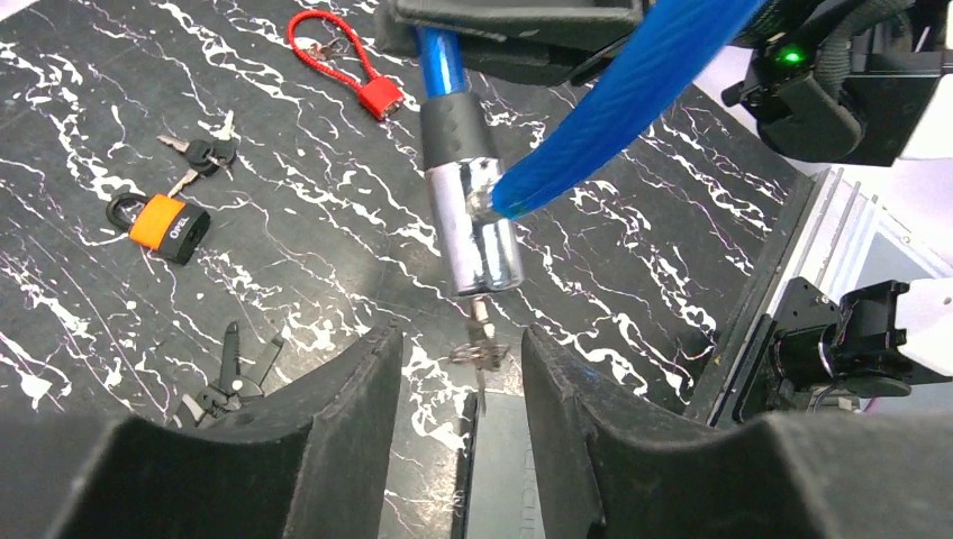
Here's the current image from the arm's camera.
Pushing the lock from its left side in the image, would it travel toward the middle or the edge of the photo?
a) the middle b) the edge

a

If only the left half of the picture were kept, would the key at <190, 176> be cropped out?
a) no b) yes

a

Would the key at <190, 176> survive a crop that discards everything to the right of the gripper?
a) no b) yes

b

If the camera pans steadily, which direction, right or left, makes the lock drop out of view soonest?
a) left b) right

b

